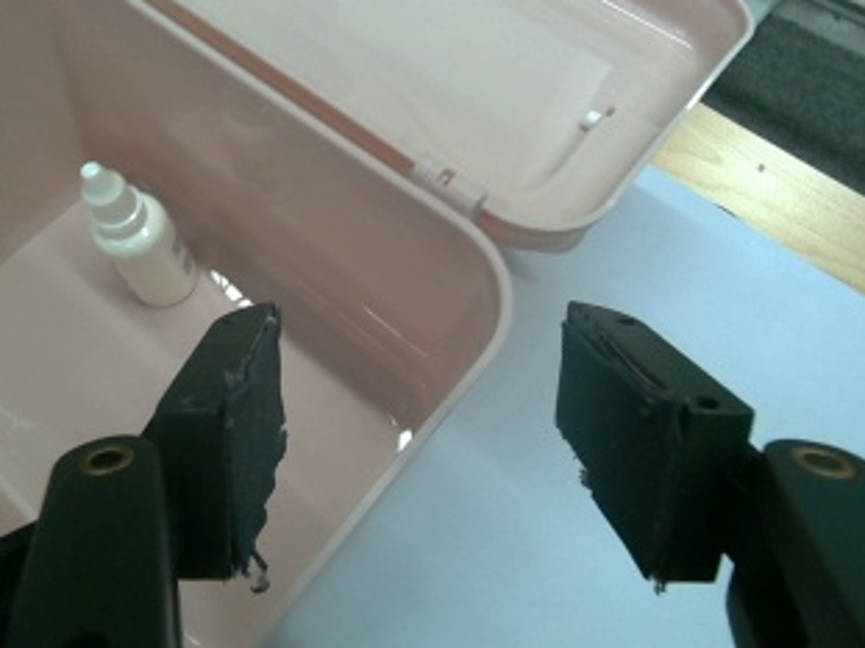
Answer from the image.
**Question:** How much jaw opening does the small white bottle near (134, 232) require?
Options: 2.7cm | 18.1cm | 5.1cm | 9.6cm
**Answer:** 2.7cm

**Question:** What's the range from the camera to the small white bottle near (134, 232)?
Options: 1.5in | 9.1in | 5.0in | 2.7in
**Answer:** 9.1in

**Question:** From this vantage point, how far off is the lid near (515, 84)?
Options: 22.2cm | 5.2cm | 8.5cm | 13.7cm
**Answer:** 22.2cm

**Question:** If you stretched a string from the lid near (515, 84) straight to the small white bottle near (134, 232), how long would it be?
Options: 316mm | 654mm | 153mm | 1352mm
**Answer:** 153mm

